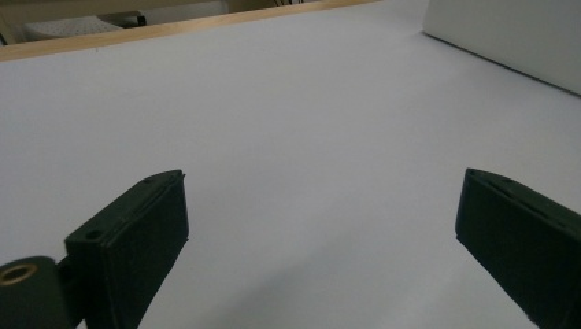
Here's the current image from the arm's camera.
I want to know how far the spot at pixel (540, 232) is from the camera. about 6.7 cm
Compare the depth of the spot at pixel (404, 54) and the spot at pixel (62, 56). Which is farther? the spot at pixel (404, 54)
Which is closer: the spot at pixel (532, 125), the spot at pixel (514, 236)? the spot at pixel (514, 236)
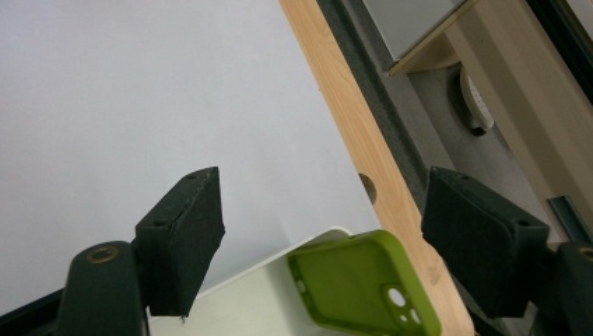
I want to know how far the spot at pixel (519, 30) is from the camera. about 107.2 cm
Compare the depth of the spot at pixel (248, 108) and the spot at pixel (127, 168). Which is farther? the spot at pixel (248, 108)
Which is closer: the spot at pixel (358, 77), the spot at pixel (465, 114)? the spot at pixel (358, 77)
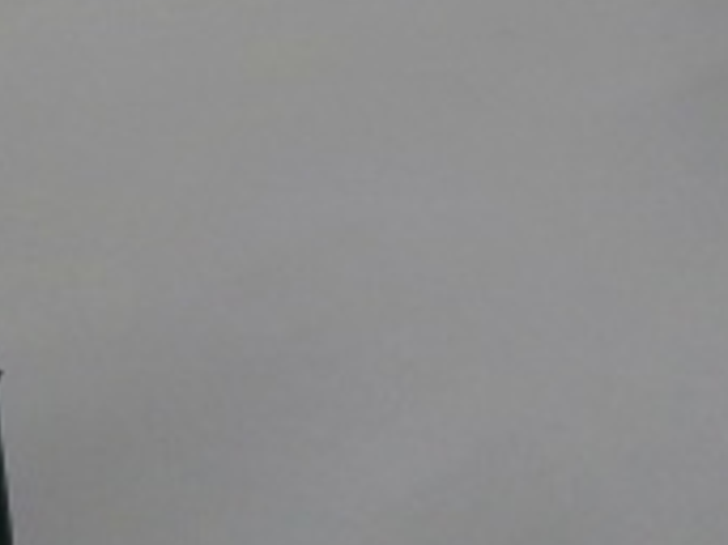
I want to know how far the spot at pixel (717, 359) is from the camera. about 20.9 cm
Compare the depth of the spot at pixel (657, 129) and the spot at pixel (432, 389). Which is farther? the spot at pixel (657, 129)
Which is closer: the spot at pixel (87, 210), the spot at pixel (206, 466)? the spot at pixel (206, 466)
